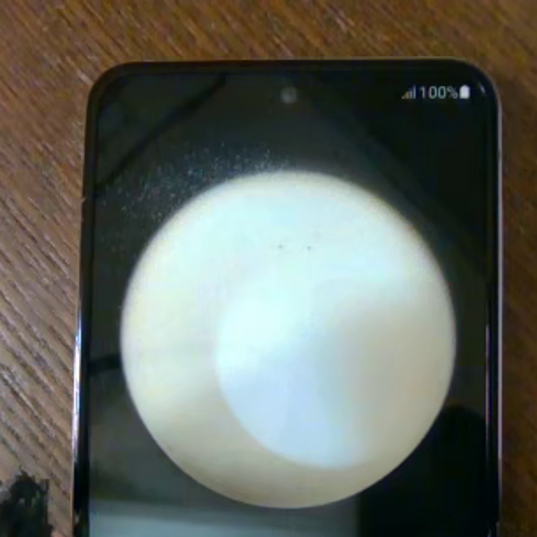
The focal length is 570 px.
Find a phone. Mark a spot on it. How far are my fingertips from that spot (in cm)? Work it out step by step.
Where the fingertips would meet: at (319, 520), depth ≈ 9.5 cm
Phone: at (286, 397), depth ≈ 9.5 cm
Ahead = object depth − fingertip depth = 9.5 − 9.5 = 0.0 cm
Right of the fingertips ≈ -0.5 cm
Down from the fingertips ≈ -2.1 cm
Distance = √(ahead² + right² + down²) = √(0.0² + (-0.5)² + (-2.1)²) = 2.2 cm
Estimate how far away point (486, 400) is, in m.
0.10
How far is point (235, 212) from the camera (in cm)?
9.9
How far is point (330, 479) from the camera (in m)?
0.10
